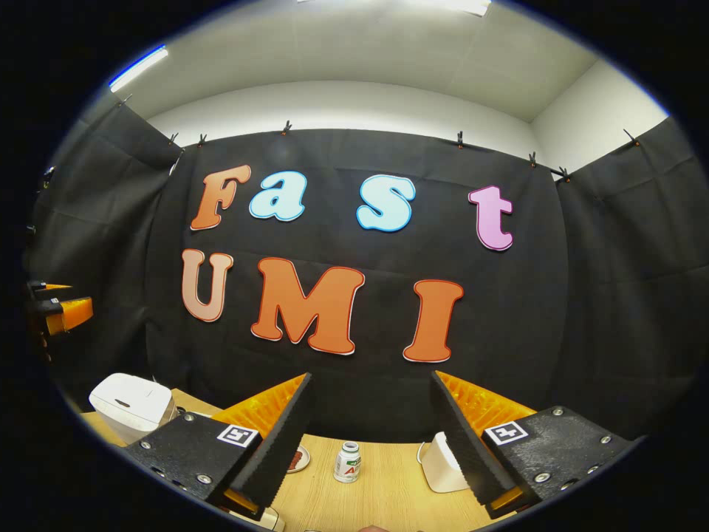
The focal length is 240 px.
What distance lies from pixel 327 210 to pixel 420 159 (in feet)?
1.41

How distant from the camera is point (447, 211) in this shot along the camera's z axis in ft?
2.48

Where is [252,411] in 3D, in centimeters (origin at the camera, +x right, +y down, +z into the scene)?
(-5.2, 8.0, 8.7)

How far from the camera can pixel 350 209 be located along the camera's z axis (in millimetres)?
790

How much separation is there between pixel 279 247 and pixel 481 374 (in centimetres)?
85.1

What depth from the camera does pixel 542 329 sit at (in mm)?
628

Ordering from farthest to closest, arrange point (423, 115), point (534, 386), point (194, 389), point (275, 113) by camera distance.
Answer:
point (423, 115), point (275, 113), point (194, 389), point (534, 386)

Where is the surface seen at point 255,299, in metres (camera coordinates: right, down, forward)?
(-0.346, 0.130, 0.766)

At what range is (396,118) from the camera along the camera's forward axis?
1162mm

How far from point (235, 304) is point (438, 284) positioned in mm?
707

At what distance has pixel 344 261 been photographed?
2.474 feet

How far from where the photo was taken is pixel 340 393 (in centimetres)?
68.3

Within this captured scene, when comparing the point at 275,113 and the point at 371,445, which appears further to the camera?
the point at 275,113

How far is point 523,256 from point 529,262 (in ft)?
0.12

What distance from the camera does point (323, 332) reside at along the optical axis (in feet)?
2.36

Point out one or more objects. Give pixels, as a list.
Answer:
- small white bottle [347, 462]
- plate [299, 458]
- white chopstick holder [441, 464]
- rice cooker [128, 403]

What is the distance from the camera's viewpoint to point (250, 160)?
902mm

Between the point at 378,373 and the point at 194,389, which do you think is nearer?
the point at 378,373
